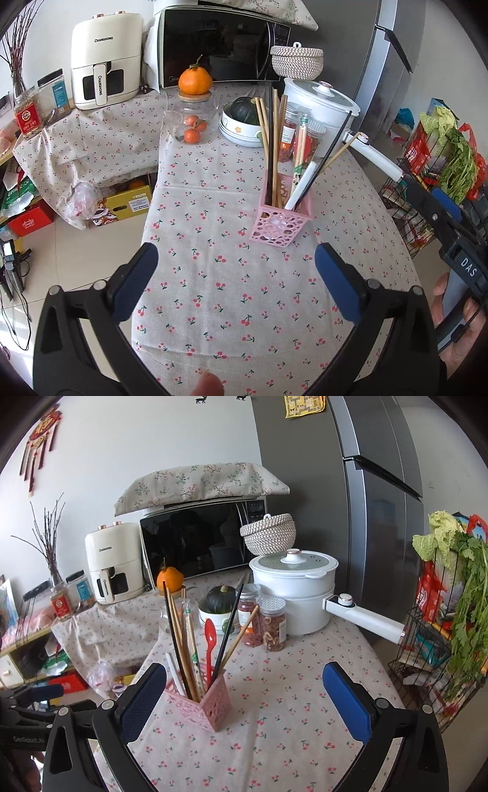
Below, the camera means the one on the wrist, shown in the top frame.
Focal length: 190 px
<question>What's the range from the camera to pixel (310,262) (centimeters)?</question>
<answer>That's 29.1 cm.</answer>
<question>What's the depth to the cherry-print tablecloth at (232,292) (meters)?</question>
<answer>Roughly 0.247 m from the viewpoint.</answer>
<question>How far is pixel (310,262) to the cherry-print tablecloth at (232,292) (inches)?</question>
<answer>approx 5.7 in</answer>
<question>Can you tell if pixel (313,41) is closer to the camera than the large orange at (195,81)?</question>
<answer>No.</answer>
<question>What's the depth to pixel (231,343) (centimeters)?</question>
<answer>It's about 19.1 cm away.</answer>
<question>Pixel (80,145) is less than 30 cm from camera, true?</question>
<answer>No.</answer>
